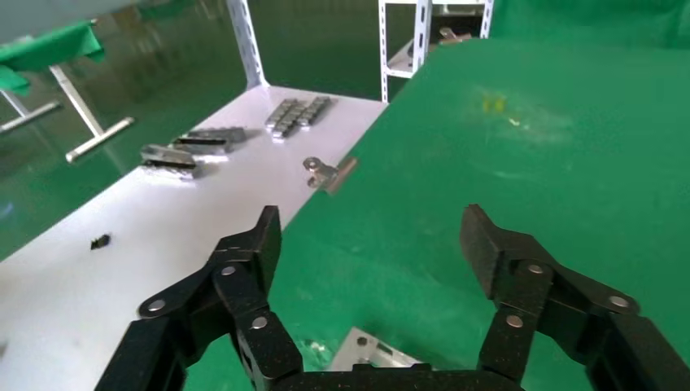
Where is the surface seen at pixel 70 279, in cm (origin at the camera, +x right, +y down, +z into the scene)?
(-42.8, 12.4, 54.4)

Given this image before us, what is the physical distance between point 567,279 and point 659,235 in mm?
390

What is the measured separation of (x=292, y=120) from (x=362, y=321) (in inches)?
25.03

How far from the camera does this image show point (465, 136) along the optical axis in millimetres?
554

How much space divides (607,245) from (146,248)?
653 mm

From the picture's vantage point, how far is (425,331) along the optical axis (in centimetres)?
32.8

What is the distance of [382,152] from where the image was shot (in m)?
0.538

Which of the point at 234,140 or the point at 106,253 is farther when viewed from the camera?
the point at 234,140

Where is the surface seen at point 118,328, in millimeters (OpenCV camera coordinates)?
(-307, 174, 474)

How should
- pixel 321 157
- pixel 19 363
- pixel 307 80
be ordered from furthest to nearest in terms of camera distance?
1. pixel 307 80
2. pixel 321 157
3. pixel 19 363

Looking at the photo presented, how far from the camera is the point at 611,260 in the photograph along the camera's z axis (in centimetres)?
36.8

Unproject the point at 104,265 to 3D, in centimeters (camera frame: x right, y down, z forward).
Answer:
(-38.7, 10.6, 56.2)

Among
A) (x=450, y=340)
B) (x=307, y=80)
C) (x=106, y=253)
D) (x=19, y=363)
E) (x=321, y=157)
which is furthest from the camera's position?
(x=307, y=80)

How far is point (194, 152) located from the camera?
32.03 inches

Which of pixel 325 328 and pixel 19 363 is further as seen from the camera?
pixel 19 363

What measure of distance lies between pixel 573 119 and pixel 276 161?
1.838ft

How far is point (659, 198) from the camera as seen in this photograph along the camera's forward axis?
1.398 feet

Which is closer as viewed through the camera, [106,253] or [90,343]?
[90,343]

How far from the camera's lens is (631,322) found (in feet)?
0.305

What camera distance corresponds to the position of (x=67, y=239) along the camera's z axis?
2.006ft

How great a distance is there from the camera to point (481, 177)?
0.479 meters

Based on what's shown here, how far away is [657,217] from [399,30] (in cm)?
311.7

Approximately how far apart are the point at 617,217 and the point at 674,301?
0.357 feet
